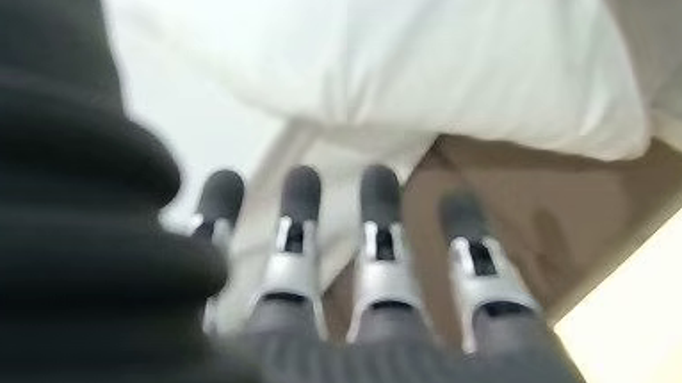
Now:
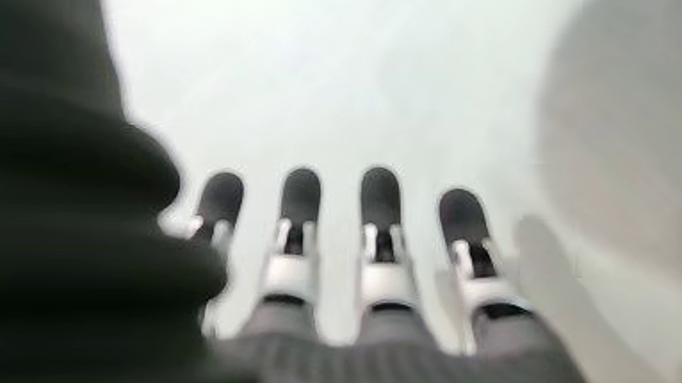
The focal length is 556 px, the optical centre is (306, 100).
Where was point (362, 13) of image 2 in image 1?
out of view
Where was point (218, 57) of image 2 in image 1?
out of view
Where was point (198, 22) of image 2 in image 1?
out of view
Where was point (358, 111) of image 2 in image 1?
out of view
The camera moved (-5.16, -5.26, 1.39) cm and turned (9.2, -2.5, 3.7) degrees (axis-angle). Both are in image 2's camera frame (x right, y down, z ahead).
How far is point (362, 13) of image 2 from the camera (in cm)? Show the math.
Same point in image 1: out of view, so can't triangulate
Depth by eye ≈ 40.5 cm
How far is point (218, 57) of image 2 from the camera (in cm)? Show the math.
Same point in image 1: out of view, so can't triangulate
Depth by eye ≈ 51.7 cm
